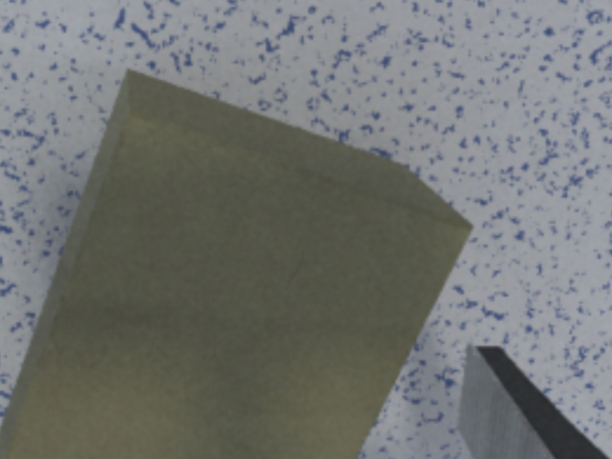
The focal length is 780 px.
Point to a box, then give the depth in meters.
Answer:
(210, 344), 0.127 meters

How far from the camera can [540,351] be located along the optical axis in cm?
18.5

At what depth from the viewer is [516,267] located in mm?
175

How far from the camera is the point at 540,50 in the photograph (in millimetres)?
157

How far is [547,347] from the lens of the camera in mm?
185

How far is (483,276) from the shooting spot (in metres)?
0.174
